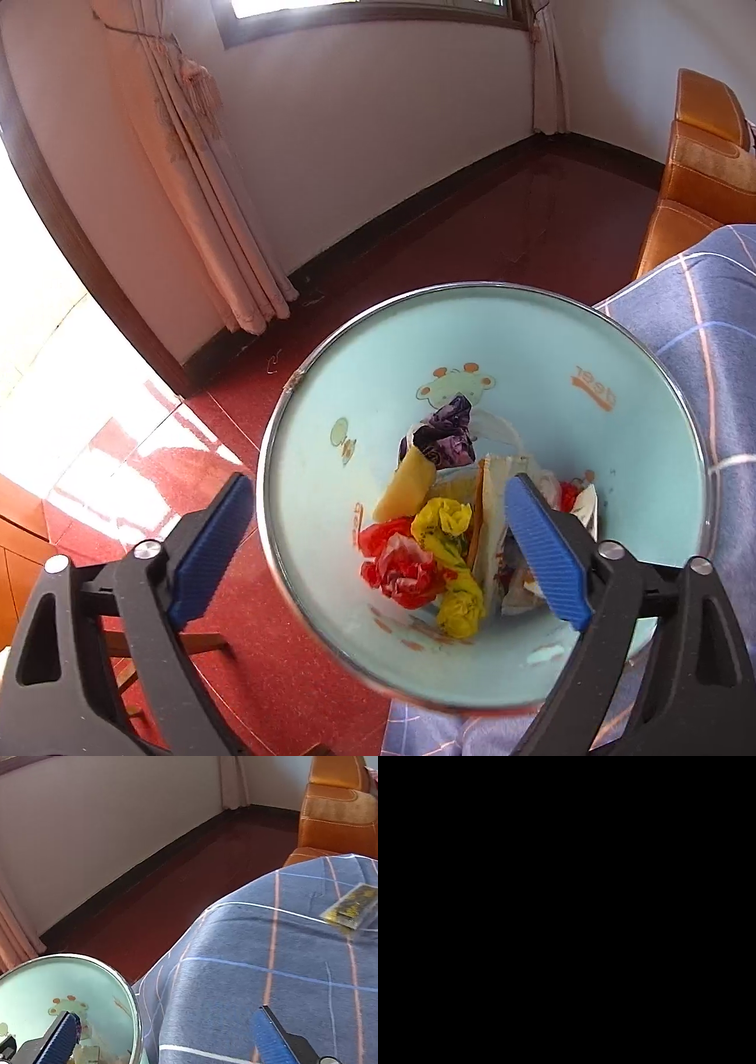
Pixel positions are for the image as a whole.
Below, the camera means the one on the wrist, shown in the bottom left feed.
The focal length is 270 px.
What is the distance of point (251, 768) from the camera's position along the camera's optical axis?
228.6 centimetres

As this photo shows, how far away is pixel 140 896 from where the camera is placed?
5.122 ft

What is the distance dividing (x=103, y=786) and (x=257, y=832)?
144.5 cm

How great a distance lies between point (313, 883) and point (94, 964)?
30.1 cm

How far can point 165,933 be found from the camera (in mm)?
1284

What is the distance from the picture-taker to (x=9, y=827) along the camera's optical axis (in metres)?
0.879

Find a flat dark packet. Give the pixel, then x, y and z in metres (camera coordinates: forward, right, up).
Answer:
(356, 907), at (0.287, 0.206, 0.008)

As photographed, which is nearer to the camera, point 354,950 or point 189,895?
point 354,950

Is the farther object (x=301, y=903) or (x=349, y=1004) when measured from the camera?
(x=301, y=903)

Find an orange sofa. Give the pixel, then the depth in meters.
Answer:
(340,819), 0.915 meters

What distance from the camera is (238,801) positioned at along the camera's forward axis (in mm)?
2362

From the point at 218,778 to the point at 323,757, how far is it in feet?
4.068

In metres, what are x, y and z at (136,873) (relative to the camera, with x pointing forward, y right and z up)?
(1.622, -0.317, 0.226)

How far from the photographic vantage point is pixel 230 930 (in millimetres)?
281

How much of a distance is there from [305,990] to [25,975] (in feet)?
1.027

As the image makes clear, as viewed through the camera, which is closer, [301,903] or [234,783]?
[301,903]

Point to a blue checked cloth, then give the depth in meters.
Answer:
(340, 1025), 0.187 meters

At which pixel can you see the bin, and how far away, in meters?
[25,1000], 0.293 meters

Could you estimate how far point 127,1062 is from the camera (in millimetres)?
300

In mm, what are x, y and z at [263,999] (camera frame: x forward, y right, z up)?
(213, 63, -73)

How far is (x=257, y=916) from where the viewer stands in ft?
0.978
